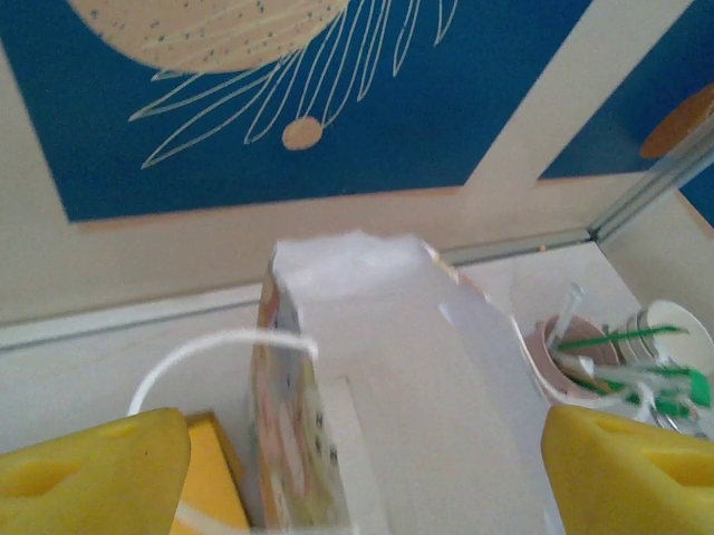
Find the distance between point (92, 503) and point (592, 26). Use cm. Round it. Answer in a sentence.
It comes to 48 centimetres.
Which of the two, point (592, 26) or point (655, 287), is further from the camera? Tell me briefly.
Point (655, 287), I'd say.
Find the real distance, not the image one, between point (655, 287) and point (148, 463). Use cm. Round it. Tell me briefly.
86 centimetres
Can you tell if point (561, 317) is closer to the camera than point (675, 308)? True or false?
true
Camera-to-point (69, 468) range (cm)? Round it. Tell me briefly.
About 7 centimetres from the camera.
